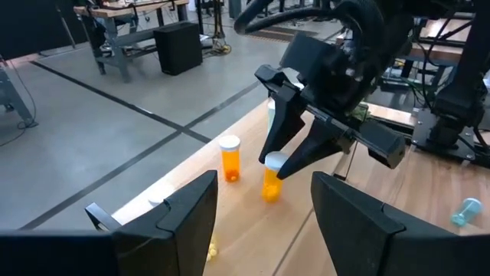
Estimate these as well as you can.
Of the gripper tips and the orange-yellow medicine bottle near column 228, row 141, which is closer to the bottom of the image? The gripper tips are closer to the bottom edge than the orange-yellow medicine bottle near column 228, row 141.
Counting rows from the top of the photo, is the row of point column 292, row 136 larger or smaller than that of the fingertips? The row number is smaller for point column 292, row 136.
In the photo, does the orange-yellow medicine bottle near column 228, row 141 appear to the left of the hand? yes
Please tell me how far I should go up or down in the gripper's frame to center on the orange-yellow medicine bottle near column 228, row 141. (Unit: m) Move the gripper 0.053m down.
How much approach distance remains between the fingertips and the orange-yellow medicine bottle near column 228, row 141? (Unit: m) I'd say 0.195m.
